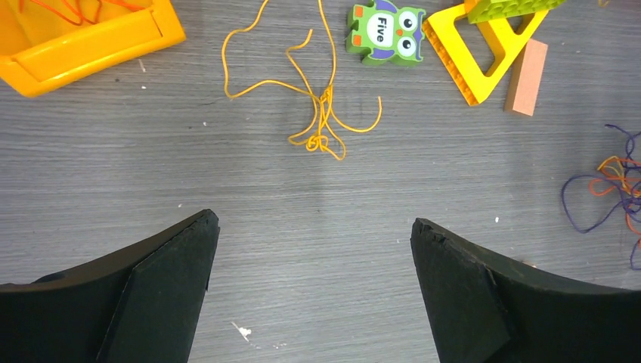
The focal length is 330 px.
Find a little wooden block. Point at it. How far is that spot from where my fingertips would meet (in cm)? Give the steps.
Where the fingertips would meet: pixel (313, 222), depth: about 14.9 cm
Little wooden block: pixel (531, 60), depth: about 32.8 cm
Forward = object depth - fingertip depth = 32.8 - 14.9 = 17.9 cm
Right of the fingertips: about 21.7 cm
Down from the fingertips: about -14.2 cm
Straight-line distance = sqrt(forward^2 + right^2 + down^2) = sqrt(17.9^2 + 21.7^2 + (-14.2)^2) = 31.5 cm
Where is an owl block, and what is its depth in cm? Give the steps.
Position in the image: (385, 37)
Edges: (351, 30), (423, 35)
Size in pixels = sqrt((423 - 351)^2 + (35 - 30)^2) = 72 px
Physical size: about 6.8 cm
Depth = focal length * physical size / size in pixels = 330 * 6.8 / 72 = 31.2 cm
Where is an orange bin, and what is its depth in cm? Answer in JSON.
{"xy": [54, 51], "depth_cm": 21.6}
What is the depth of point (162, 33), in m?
0.236
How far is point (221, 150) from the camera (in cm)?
28.3
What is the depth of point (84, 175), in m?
0.262
